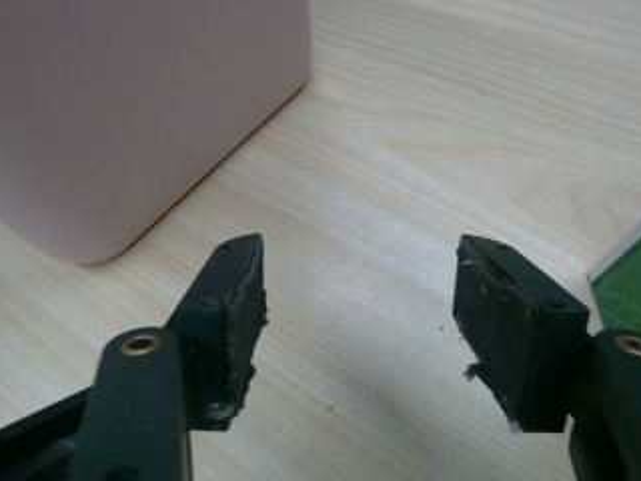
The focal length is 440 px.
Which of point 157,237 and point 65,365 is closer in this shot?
point 65,365

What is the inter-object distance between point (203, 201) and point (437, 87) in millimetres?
121

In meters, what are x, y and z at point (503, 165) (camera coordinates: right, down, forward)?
(0.076, -0.031, 0.179)

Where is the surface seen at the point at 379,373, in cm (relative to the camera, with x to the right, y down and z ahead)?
(1.9, 4.3, 14.0)

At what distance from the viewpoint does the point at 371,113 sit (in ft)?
0.65

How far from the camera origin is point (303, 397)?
13.7cm

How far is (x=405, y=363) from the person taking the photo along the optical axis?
0.14 metres

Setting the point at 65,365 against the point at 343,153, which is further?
the point at 343,153

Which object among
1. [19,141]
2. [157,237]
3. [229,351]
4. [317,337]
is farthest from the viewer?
[157,237]

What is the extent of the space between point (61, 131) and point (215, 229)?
6.5 cm

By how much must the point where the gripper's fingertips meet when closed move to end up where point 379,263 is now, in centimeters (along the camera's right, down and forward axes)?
(1.2, 0.2, 4.7)

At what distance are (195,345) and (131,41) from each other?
0.10 m

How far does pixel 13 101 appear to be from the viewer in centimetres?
10.8

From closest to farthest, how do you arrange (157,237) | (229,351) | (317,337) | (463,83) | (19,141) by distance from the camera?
(229,351) < (19,141) < (317,337) < (157,237) < (463,83)

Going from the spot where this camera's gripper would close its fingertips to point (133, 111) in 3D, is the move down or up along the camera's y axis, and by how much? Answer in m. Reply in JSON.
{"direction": "up", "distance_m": 0.048}

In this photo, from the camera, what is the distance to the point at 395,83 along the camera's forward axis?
20.8cm

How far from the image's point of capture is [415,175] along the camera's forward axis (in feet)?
0.59

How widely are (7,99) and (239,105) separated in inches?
3.36

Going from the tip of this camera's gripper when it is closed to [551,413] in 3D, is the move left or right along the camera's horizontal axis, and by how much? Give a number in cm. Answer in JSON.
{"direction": "right", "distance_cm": 3.0}

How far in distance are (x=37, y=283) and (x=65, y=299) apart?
0.01m

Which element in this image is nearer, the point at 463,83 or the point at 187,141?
the point at 187,141

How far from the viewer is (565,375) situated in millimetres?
71

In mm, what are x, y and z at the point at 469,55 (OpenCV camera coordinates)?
(74, -92, 216)

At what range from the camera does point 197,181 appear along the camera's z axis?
181mm

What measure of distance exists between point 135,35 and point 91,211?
0.06 meters

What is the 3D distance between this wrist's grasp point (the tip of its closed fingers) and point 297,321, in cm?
4.7

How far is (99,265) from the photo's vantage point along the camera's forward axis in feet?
0.55
